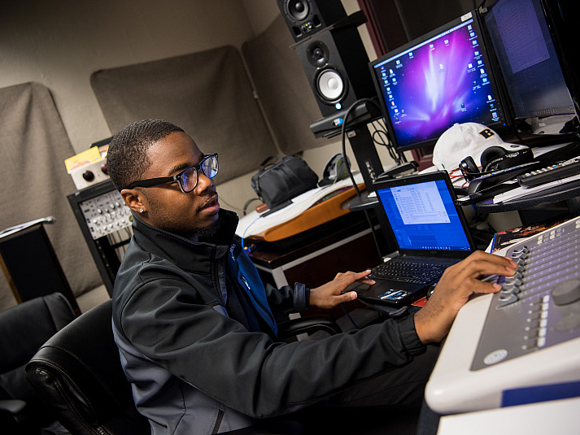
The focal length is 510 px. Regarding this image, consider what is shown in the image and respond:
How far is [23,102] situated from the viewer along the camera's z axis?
389 centimetres

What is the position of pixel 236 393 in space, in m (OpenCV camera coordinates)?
(-0.10, 0.32, 0.93)

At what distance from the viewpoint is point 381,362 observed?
34.5 inches

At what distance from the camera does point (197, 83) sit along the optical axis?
4531 millimetres

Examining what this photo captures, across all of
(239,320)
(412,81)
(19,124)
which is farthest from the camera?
(19,124)

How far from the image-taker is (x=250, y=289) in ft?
4.54

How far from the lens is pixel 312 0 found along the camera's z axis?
80.9 inches

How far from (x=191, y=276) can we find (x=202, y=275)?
2.2 inches

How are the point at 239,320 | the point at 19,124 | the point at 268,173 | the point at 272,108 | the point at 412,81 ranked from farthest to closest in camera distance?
the point at 272,108, the point at 19,124, the point at 268,173, the point at 412,81, the point at 239,320

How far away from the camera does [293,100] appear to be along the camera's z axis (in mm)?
4274

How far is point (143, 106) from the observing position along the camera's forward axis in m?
4.30

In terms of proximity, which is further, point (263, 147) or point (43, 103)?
point (263, 147)

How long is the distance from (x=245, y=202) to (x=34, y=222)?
204 cm

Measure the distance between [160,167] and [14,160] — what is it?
10.4ft

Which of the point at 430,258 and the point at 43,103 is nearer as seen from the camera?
the point at 430,258

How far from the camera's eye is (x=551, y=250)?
0.70 m

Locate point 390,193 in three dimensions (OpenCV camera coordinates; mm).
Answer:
(293, -71, 1498)

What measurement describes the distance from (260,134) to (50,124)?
1.77 m

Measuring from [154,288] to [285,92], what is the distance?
3.52 m

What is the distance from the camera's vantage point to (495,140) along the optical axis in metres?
1.55

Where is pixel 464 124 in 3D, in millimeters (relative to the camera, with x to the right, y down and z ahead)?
(549, -291, 1601)

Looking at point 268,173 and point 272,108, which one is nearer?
point 268,173

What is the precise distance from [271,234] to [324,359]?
1.24 metres
